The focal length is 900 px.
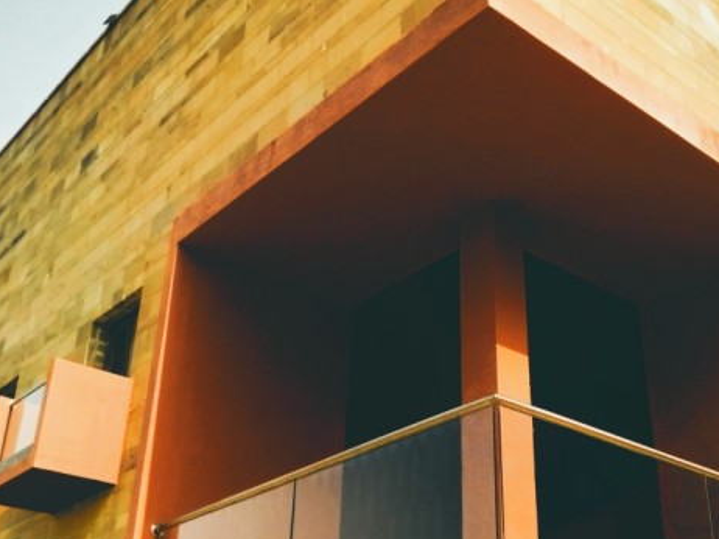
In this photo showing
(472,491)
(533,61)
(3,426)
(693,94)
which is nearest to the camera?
(472,491)

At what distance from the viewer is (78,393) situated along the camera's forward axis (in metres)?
7.77

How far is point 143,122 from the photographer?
10.1 metres

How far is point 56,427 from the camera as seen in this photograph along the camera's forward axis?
759cm

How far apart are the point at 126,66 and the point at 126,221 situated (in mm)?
2593

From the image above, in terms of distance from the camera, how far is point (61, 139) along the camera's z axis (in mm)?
12442

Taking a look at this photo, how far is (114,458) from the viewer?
25.5 ft

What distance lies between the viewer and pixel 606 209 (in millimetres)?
6953

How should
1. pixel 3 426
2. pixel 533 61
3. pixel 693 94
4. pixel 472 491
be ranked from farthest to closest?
pixel 3 426 → pixel 693 94 → pixel 533 61 → pixel 472 491

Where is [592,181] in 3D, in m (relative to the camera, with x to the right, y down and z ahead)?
(1.76, -0.66, 6.67)

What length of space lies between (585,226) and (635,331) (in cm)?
172

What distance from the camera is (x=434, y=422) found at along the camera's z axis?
15.4 ft

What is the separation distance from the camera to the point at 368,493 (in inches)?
193

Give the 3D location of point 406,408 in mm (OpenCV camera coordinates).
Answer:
(456, 1325, 8516)

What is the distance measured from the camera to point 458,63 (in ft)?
18.9

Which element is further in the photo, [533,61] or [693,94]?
[693,94]

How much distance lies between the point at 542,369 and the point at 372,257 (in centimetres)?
212

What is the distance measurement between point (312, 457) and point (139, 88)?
5.00 m

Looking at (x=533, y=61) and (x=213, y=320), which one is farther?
(x=213, y=320)

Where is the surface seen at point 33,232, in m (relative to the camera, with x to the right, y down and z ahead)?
(-4.27, -0.48, 12.12)

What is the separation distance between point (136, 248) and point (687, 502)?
5824 mm

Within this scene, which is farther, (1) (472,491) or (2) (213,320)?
(2) (213,320)

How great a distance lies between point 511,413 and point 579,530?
1.73m
